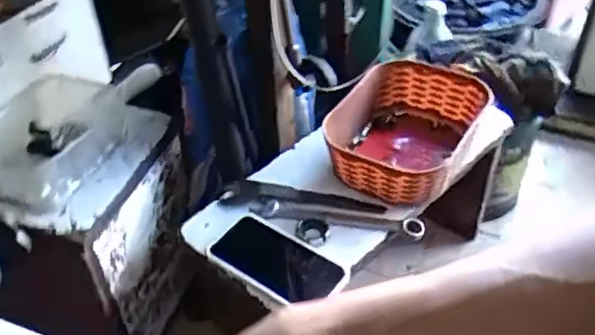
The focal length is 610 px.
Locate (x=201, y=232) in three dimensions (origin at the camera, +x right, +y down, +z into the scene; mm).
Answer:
(-115, 78, 722)

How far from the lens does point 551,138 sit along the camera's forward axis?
3.716 ft

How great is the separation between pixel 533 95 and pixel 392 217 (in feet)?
1.127

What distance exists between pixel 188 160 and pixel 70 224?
245mm

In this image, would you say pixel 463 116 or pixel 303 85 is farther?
pixel 463 116

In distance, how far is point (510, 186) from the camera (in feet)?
3.249

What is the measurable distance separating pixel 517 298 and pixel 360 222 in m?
0.399

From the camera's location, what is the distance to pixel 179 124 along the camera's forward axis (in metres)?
0.808

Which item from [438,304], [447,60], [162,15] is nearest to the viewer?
[438,304]

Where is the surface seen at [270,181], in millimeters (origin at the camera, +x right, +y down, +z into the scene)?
(-36, 18, 792)

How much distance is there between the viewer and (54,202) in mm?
666

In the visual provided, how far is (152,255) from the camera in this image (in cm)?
76.9

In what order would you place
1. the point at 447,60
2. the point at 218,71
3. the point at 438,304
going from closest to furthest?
the point at 438,304 < the point at 218,71 < the point at 447,60

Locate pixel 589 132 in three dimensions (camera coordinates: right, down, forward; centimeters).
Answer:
(52.0, -6.2, 111.9)

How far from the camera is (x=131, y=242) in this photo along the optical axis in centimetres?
74.6

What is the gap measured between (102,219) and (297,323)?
40.9cm

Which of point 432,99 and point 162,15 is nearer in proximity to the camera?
point 432,99

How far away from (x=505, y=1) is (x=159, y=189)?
93.7cm

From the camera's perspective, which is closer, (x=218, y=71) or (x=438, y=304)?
(x=438, y=304)

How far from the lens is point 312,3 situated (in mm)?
1201

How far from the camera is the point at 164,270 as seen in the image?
817mm

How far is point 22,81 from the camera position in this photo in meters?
0.722

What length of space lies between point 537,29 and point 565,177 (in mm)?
387
